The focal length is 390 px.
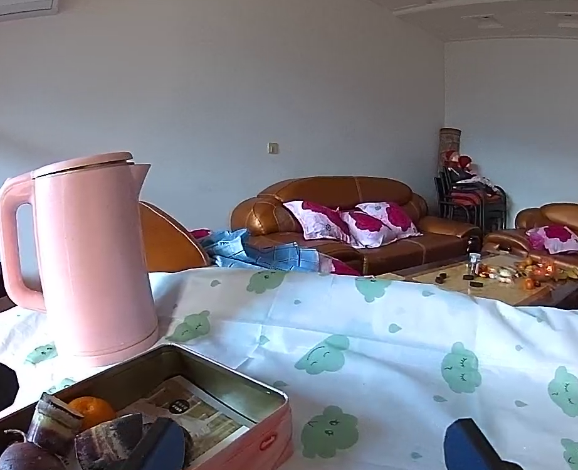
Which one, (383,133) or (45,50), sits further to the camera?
(383,133)

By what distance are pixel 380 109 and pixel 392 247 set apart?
5.669ft

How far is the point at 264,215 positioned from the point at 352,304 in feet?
7.42

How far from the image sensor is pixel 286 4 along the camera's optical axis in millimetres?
2937

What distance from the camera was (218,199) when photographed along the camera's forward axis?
2.84m

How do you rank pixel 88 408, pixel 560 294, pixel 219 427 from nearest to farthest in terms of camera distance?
pixel 88 408 < pixel 219 427 < pixel 560 294

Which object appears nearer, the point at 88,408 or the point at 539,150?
the point at 88,408

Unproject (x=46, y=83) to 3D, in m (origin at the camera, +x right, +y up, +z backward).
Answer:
(-1.522, 1.054, -1.972)

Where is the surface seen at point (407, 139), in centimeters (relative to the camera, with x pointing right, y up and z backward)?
(127.2, 109.1, -403.2)

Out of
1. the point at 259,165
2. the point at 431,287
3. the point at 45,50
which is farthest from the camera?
the point at 259,165

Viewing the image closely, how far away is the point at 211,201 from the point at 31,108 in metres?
1.49

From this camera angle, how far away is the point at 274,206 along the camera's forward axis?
2.73 meters

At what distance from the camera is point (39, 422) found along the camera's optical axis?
0.19 meters

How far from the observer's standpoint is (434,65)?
420.7 centimetres

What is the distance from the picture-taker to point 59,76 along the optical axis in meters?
2.01

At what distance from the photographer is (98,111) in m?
2.23

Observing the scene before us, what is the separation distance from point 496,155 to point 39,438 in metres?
4.64

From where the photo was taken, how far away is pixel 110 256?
38.5 centimetres

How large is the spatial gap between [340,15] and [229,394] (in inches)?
149.74

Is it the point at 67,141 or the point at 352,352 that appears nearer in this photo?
the point at 352,352

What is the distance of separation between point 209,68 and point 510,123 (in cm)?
323.0

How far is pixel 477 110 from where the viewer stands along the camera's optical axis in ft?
13.33

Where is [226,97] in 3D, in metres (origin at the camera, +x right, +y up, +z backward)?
(-0.472, 1.057, -2.777)
